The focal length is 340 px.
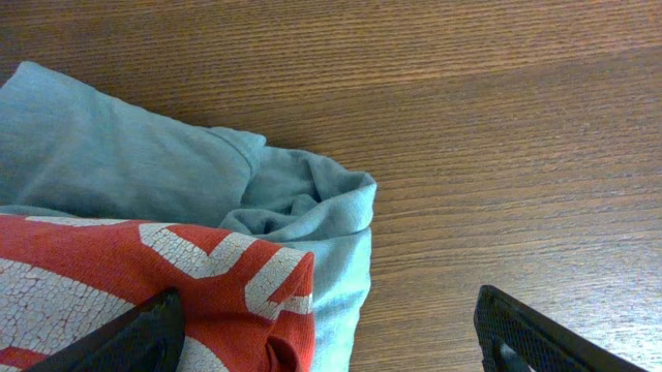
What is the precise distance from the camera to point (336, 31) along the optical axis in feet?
0.628

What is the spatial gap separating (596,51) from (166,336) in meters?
0.241

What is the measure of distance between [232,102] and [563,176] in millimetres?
190

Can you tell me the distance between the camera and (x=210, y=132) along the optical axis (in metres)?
0.148

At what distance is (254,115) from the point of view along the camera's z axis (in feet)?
0.630

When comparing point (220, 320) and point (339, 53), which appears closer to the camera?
point (220, 320)

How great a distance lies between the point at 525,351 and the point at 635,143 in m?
0.176

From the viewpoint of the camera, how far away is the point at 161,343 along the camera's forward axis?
3.28 inches

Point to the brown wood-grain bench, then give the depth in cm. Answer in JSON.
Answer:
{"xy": [497, 124], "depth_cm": 18.6}

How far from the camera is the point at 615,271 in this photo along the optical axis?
180mm

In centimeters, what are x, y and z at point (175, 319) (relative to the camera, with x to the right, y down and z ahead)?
(-4.2, 3.6, 9.0)

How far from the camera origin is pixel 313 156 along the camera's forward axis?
0.166 m

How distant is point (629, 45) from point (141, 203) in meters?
0.259

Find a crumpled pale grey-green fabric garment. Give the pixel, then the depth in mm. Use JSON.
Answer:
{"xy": [124, 166], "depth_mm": 137}

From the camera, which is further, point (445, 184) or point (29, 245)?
point (445, 184)

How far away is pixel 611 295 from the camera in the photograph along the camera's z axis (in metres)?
0.180

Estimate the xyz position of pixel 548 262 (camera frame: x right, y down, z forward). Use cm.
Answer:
(11.8, 4.2, 18.2)

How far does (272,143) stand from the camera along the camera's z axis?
191mm
